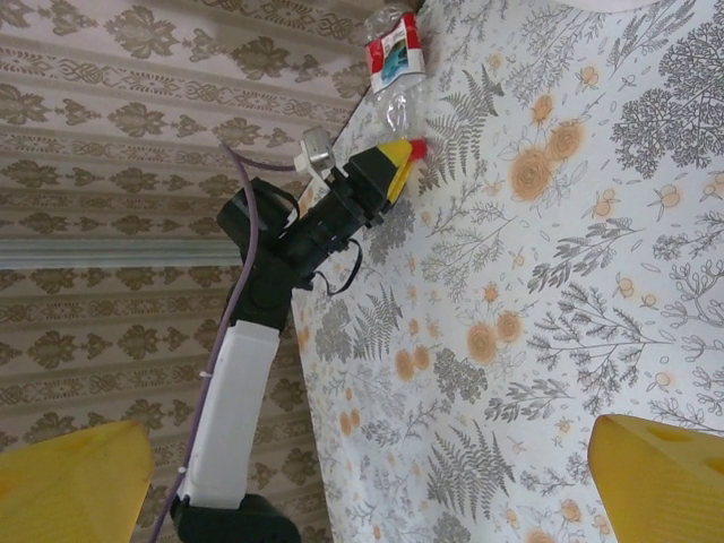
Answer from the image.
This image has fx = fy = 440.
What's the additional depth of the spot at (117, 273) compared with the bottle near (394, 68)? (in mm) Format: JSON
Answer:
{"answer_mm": 355}
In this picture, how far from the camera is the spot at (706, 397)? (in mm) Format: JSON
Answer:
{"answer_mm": 280}
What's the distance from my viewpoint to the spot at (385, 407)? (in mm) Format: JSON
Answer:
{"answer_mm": 617}
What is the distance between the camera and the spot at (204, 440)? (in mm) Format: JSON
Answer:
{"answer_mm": 421}
